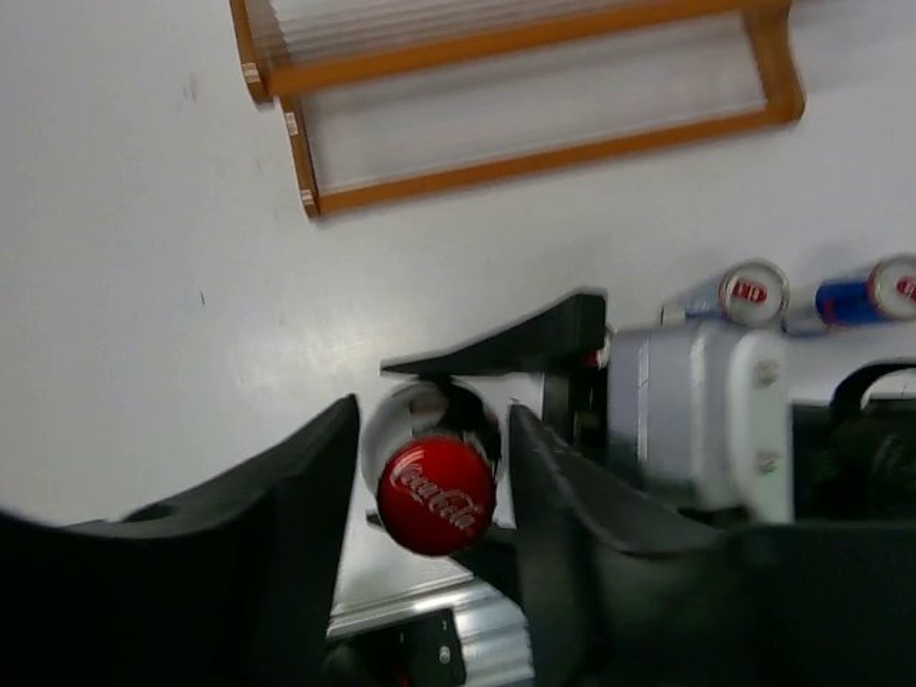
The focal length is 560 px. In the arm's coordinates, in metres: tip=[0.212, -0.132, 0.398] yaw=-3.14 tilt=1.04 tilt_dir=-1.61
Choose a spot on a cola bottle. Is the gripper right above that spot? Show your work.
Cola bottle: at (431, 447)
Spot straight below the gripper: (430, 418)
Offset right in the image ≈ -0.001 m
Offset up in the image ≈ -0.008 m
Image right, in the arm's axes = (cos(yaw), sin(yaw)) = (cos(-3.14), sin(-3.14)) = (-1.000, -0.002)
Image up, in the arm's axes = (-sin(yaw), cos(yaw)) = (0.002, -1.000)
Move = offset right × image right + offset up × image up = -0.001 × (-1.000, -0.002) + (-0.008) × (0.002, -1.000) = (0.001, 0.008) m
Goal = tip + move = (0.212, -0.132) + (0.001, 0.008) = (0.213, -0.124) m
Length of the move = √(0.001² + 0.008²) = 0.008 m
Lined up (within 0.02 m)? 0.008 < 0.02, so yes
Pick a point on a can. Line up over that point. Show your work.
Can: at (876, 294)
Spot straight below the gripper: (430, 418)
Offset right in the image ≈ 0.338 m
Offset up in the image ≈ 0.102 m
Image right, in the arm's axes = (cos(yaw), sin(yaw)) = (cos(-3.14), sin(-3.14)) = (-1.000, -0.002)
Image up, in the arm's axes = (-sin(yaw), cos(yaw)) = (0.002, -1.000)
Move = offset right × image right + offset up × image up = 0.338 × (-1.000, -0.002) + 0.102 × (0.002, -1.000) = (-0.338, -0.103) m
Goal = tip + move = (0.212, -0.132) + (-0.338, -0.103) = (-0.126, -0.235) m
Length of the move = √((-0.338)² + (-0.103)²) = 0.353 m
Already lined up (within 0.02 m)? 0.353 ≥ 0.02, so no
